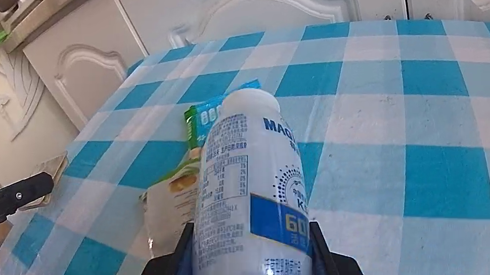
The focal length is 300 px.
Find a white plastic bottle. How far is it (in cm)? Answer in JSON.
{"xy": [252, 261], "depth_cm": 8.7}
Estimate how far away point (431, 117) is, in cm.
19.3
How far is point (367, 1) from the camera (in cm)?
31.8
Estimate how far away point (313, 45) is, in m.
0.320
